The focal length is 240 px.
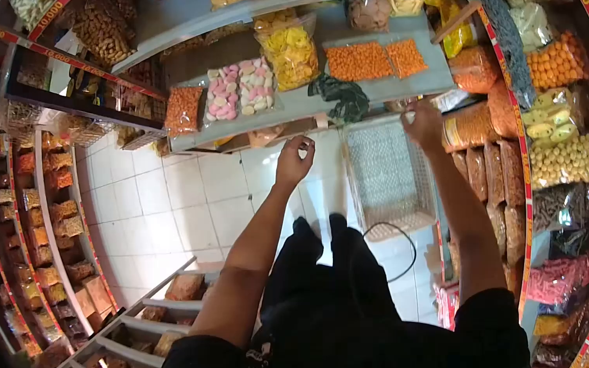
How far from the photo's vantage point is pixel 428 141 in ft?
1.565

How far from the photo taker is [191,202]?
142.7 cm

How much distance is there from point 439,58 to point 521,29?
1.162ft

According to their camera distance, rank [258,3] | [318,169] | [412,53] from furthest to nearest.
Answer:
[318,169], [412,53], [258,3]

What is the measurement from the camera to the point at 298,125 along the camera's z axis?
3.687 feet

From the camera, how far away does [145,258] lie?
1423 mm

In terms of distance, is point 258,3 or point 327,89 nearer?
point 258,3

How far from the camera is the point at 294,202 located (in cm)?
140.3

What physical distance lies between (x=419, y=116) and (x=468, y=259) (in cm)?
34.5

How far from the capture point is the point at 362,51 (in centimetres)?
67.2

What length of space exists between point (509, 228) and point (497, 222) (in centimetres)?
7.3

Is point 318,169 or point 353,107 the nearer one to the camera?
point 353,107

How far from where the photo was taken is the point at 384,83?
0.733m

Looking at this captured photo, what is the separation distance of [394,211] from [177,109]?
3.934 feet

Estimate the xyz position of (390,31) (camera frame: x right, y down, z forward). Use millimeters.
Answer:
(331, -542, 680)

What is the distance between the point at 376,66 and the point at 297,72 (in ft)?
0.858

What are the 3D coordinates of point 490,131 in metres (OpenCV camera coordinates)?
(0.724, -0.178, 0.656)

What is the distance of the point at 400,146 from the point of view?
4.207 feet

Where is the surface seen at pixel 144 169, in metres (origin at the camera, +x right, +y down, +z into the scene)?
(-1.019, -0.069, 1.393)

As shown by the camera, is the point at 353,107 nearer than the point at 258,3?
No

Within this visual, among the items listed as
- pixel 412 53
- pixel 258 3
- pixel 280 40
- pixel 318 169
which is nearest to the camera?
pixel 258 3

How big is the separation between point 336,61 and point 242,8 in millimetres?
384

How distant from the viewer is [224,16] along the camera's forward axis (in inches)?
17.54
